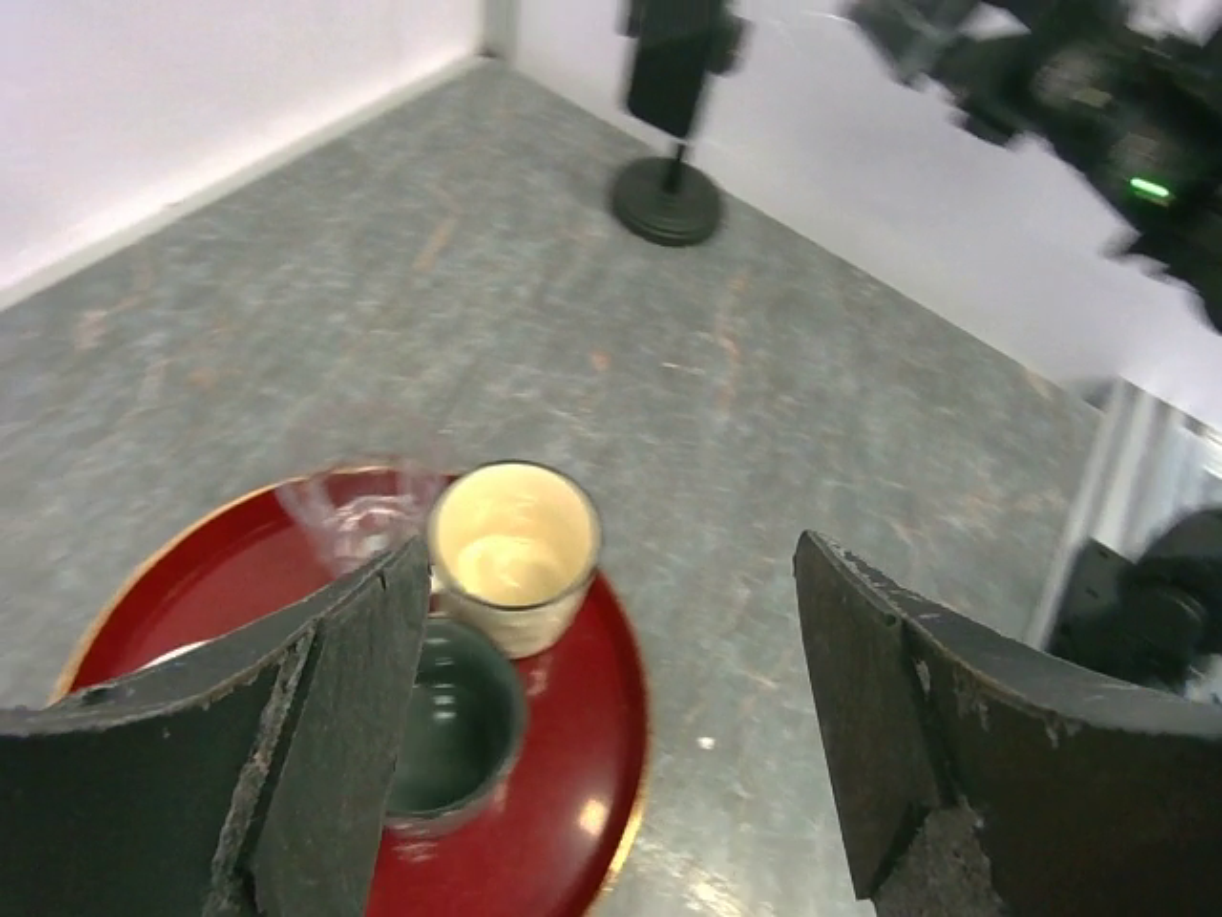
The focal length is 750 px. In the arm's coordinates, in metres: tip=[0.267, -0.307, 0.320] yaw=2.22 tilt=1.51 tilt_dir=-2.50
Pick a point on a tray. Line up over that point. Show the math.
Tray: at (611, 707)
Going straight down, the gripper lands at: (532, 833)
Gap right in the picture ≈ 0.041 m
Gap up in the picture ≈ 0.068 m
Picture right, in the arm's axes = (cos(yaw), sin(yaw)) = (cos(2.22), sin(2.22)) = (-0.605, 0.797)
Picture up, in the arm's axes = (-sin(yaw), cos(yaw)) = (-0.797, -0.605)
Move = gap right * picture right + gap up * picture up = 0.041 * (-0.605, 0.797) + 0.068 * (-0.797, -0.605) = (-0.079, -0.008) m
New position = tip + move = (0.267, -0.307) + (-0.079, -0.008) = (0.188, -0.315) m
Length of the move = sqrt((-0.079)^2 + (-0.008)^2) = 0.079 m
Lined up already (within 0.02 m)? 0.079 >= 0.02, so no
